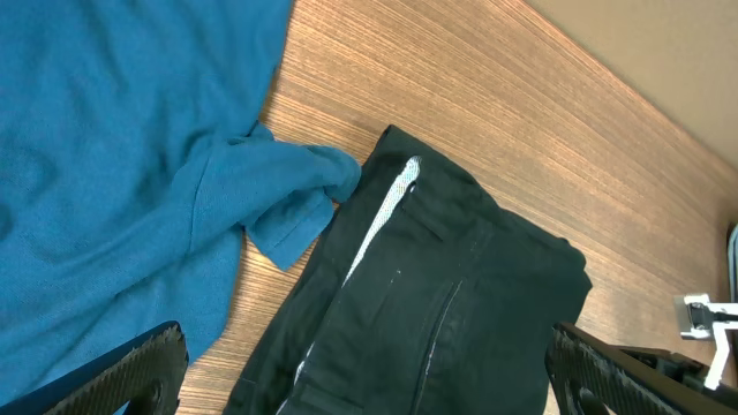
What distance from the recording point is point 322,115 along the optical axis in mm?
317

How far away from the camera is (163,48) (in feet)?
0.811

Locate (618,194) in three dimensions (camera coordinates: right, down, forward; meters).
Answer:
(0.317, -0.018, 0.473)

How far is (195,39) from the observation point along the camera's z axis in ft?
0.851

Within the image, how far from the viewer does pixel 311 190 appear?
0.916ft

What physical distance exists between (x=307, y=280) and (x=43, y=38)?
22.5 centimetres

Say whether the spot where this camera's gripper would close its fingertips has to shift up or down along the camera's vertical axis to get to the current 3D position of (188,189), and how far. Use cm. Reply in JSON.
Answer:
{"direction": "up", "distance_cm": 4.5}

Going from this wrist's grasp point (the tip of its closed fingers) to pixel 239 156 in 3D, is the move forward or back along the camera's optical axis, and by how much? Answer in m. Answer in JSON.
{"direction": "forward", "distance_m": 0.150}

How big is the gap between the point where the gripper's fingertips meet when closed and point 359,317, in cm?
22.1

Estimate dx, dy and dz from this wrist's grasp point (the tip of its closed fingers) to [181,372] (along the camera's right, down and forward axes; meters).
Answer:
(-0.047, 0.008, -0.001)

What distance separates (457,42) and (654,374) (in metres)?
0.382

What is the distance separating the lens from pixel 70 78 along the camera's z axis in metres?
0.223

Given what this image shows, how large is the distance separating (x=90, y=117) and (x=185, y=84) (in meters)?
0.059

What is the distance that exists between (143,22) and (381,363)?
30.5 cm

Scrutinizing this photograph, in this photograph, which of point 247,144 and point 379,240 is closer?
point 247,144

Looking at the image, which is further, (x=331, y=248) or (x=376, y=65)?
(x=376, y=65)

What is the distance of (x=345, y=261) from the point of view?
308 mm

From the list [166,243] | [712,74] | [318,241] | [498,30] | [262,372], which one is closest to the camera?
[166,243]

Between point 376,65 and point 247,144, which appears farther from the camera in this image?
point 376,65

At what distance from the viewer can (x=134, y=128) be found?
23.9cm

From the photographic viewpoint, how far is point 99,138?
0.756 feet

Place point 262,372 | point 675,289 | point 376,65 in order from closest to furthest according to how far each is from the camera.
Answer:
point 262,372, point 376,65, point 675,289

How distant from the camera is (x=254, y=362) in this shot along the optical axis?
0.271 meters

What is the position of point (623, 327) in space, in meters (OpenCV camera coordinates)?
(0.308, 0.145, 0.449)

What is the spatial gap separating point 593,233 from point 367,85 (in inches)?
12.70

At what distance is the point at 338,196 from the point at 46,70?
0.197 m

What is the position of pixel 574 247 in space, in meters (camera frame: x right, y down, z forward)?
(0.234, 0.044, 0.425)
